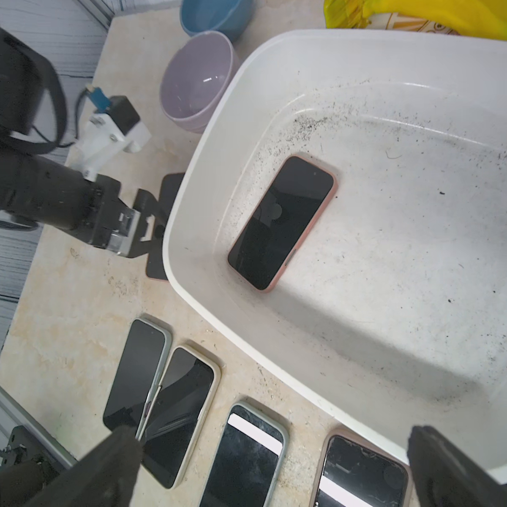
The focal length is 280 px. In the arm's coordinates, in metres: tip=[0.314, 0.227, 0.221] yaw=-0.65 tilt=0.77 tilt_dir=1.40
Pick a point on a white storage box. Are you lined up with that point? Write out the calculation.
White storage box: pixel (446, 51)
Going straight down, the gripper lands at: (362, 364)
Offset right in the picture ≈ 0.086 m
Offset up in the picture ≈ 0.232 m
Picture right, in the arm's axes = (cos(yaw), sin(yaw)) = (cos(-0.65), sin(-0.65)) = (0.796, -0.605)
Picture up, in the arm's axes = (-sin(yaw), cos(yaw)) = (0.605, 0.796)
Move = offset right × picture right + offset up × picture up = 0.086 × (0.796, -0.605) + 0.232 × (0.605, 0.796) = (0.209, 0.133) m
Target = tip + move = (0.314, 0.227) + (0.209, 0.133) = (0.523, 0.360) m
Length of the move = √(0.209² + 0.133²) = 0.248 m
Lined up (within 0.02 m)? 0.248 ≥ 0.02, so no
